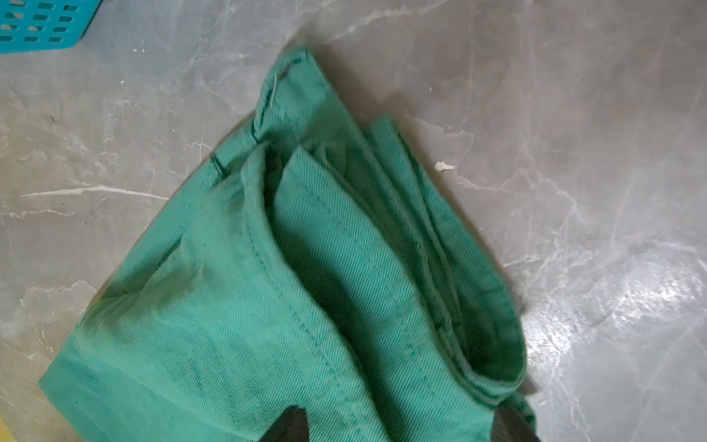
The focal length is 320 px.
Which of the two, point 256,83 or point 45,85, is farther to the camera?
point 45,85

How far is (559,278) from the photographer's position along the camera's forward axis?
0.487ft

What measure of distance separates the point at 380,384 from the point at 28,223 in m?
0.462

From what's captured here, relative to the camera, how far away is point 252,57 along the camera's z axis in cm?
20.9

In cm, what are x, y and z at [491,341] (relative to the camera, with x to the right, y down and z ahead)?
(7.4, 6.0, 16.3)

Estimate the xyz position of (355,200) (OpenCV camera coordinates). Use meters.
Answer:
(0.002, -0.008, 0.152)

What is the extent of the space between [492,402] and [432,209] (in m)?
0.093

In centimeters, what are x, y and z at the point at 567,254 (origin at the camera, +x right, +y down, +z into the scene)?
(10.3, 1.5, 14.5)

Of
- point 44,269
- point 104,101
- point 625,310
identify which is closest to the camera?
point 625,310

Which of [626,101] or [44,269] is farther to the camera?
[44,269]

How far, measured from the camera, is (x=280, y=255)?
0.513 feet

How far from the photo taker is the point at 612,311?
0.459 feet

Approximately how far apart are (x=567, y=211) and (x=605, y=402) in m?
0.096

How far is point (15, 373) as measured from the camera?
56.9 cm

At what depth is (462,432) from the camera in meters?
0.151

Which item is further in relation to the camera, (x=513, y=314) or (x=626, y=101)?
(x=513, y=314)

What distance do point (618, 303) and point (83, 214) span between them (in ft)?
1.445

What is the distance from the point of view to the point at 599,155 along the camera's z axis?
13.2cm

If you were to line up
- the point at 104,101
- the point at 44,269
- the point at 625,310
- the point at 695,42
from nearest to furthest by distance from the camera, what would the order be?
the point at 695,42 → the point at 625,310 → the point at 104,101 → the point at 44,269

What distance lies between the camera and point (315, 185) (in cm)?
15.4

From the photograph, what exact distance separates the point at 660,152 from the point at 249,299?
0.196 metres

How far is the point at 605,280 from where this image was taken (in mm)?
139

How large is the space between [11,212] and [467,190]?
524 millimetres
